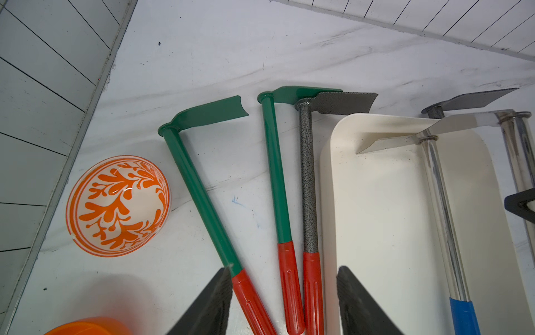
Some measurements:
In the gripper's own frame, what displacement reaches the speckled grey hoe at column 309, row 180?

right by 2.1 inches, down by 2.4 inches, forward by 7.7 inches

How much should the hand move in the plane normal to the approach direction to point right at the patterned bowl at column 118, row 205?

left by 8.5 inches, down by 2.8 inches

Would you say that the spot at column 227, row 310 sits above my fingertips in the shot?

no

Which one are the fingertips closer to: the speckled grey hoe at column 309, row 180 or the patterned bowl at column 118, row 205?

the speckled grey hoe

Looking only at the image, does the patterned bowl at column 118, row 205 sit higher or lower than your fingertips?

higher

